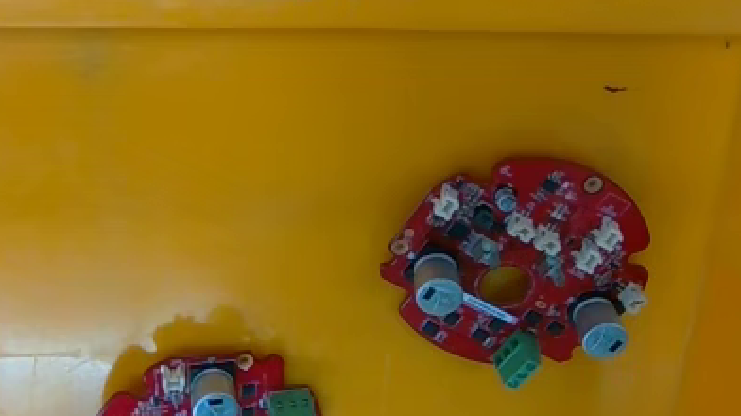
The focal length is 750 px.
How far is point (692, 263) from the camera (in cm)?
28.1
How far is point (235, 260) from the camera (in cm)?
26.9
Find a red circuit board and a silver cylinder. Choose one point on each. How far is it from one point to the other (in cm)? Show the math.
Red circuit board: at (479, 237), depth ≈ 25.9 cm
Silver cylinder: at (214, 399), depth ≈ 26.2 cm
Difference across the image ≈ 10.9 cm
Depth difference = 26.2 − 25.9 = 0.3 cm
Total distance = √(difference across the image² + depth difference²) = √(10.9² + 0.3²) = 10.9 cm
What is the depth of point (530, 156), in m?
0.261
